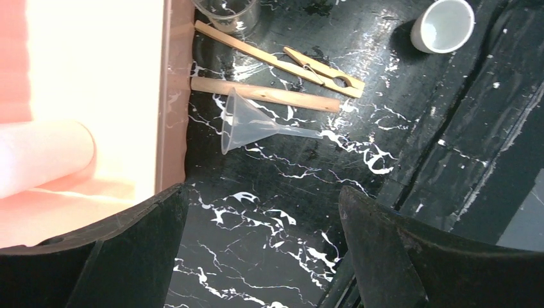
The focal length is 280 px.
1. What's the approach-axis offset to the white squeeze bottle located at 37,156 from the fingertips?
about 0.069m
